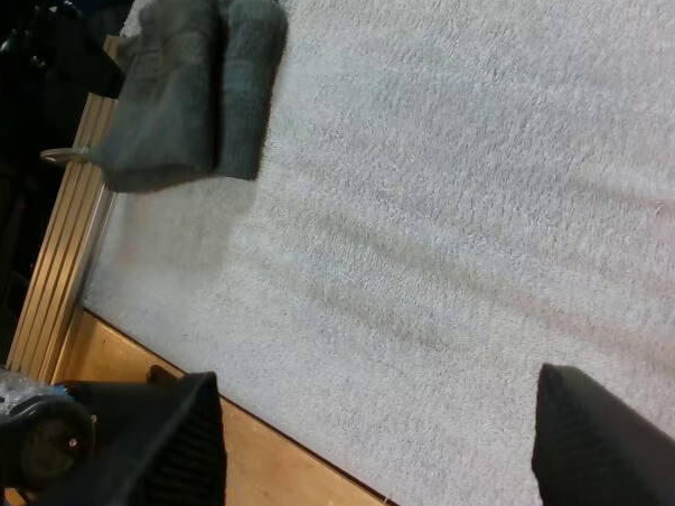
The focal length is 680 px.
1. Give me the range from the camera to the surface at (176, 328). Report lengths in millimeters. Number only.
581
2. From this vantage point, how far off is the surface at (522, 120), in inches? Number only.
15.9
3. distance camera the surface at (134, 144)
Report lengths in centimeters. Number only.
57.7
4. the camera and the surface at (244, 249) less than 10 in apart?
No.
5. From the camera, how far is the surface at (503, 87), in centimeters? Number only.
41.5
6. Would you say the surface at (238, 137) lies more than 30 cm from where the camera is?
Yes.
